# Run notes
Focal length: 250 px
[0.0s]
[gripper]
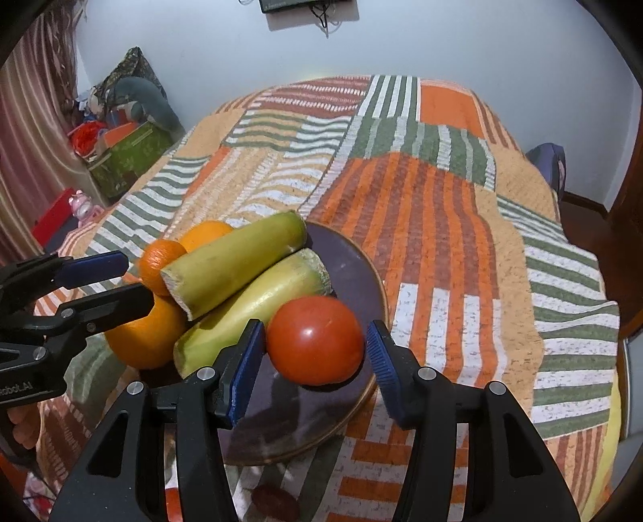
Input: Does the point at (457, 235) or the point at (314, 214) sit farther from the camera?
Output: point at (314, 214)
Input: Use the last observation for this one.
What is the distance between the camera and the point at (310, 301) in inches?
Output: 5.0
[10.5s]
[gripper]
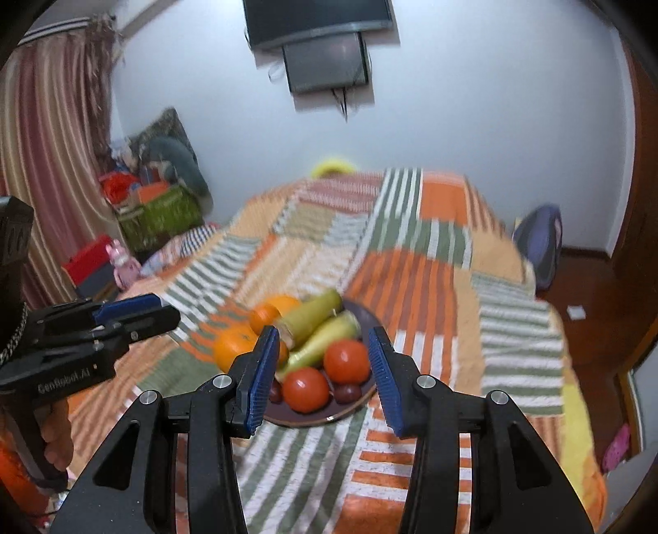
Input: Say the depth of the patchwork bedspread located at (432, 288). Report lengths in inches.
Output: 14.6
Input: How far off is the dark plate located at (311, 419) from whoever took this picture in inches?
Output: 8.8
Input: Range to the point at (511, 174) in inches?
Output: 40.5
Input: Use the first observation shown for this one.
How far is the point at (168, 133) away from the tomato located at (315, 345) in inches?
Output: 66.4
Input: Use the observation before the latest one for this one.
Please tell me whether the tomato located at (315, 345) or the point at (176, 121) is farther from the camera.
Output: point at (176, 121)
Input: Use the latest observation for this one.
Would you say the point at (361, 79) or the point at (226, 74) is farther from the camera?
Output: point at (226, 74)
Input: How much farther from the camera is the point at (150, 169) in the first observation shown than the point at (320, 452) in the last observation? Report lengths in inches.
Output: 6.6
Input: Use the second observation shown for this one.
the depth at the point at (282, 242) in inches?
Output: 20.3
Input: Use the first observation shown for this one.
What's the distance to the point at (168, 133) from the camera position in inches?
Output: 47.7
